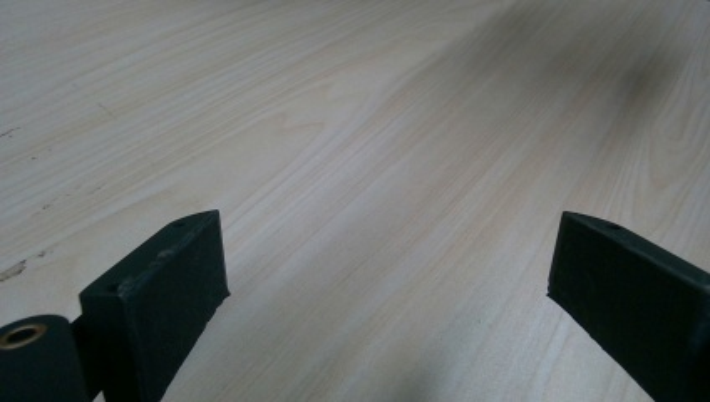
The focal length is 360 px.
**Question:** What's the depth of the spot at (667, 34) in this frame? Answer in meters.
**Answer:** 0.313m

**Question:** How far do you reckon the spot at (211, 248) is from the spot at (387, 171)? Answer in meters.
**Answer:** 0.123m

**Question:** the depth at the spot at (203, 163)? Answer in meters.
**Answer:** 0.185m

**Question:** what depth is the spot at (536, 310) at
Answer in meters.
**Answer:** 0.154m

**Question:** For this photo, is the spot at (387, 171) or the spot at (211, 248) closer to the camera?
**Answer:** the spot at (211, 248)

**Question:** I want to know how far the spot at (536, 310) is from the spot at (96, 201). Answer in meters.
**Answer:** 0.203m

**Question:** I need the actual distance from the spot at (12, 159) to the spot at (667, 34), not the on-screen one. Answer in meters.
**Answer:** 0.475m

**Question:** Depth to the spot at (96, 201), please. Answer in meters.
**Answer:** 0.167m

